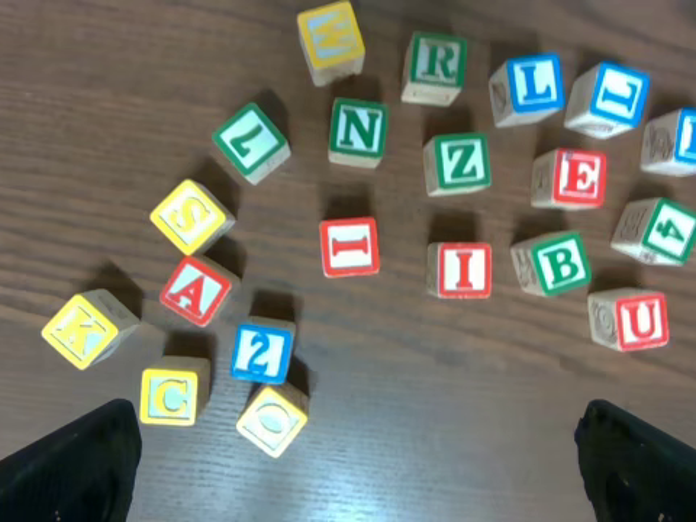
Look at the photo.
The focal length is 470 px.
Would a 2 in slot accommodate the red-bordered cube at pixel (345,234) widthwise? Answer in JSON.
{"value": true}
Would you mind estimating how wide the yellow cube at pixel (192,218) is? [inches] Answer in JSON.
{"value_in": 1.3}
the depth at the yellow cube at pixel (192,218)? [inches] Answer in JSON.
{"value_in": 9.9}
In three-dimensional space, how far apart are the yellow cube at pixel (192,218) and the block at pixel (92,325)? [inches] Answer in JSON.
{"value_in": 3.1}
